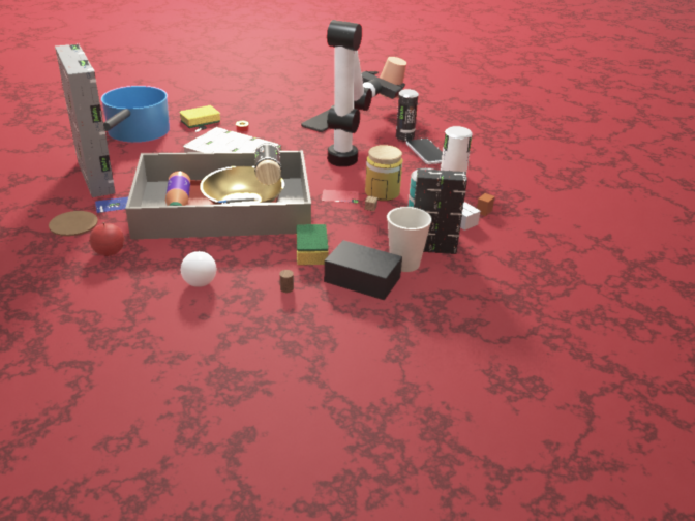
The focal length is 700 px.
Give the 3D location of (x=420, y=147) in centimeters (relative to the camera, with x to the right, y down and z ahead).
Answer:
(19.8, -30.8, 188.9)

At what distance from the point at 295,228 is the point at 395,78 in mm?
747

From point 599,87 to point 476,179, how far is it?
0.896 meters

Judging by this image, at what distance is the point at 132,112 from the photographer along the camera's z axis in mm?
1820

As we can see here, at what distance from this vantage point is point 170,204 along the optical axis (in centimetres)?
151.2

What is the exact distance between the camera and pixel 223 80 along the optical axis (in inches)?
90.09

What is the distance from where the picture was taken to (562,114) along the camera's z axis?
2149 millimetres

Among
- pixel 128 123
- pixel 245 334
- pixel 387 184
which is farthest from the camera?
pixel 128 123

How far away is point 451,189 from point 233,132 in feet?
2.472

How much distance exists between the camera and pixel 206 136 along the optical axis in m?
1.863

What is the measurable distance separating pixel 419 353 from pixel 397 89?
3.264ft

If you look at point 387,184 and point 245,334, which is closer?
point 245,334

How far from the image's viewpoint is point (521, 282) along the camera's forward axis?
1.389 m

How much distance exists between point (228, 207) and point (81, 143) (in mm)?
377

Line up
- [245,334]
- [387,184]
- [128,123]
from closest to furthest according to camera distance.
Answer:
[245,334]
[387,184]
[128,123]

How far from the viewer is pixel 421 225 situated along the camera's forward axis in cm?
140.8

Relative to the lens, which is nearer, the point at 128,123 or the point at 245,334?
the point at 245,334

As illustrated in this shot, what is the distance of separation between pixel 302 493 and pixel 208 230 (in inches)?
27.26

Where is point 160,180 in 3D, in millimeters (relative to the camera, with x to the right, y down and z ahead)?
(-449, -193, 1682)

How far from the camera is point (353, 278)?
1.330 m

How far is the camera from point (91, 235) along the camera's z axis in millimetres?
1387

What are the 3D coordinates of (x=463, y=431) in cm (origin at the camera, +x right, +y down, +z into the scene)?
(17.7, 26.1, 105.8)
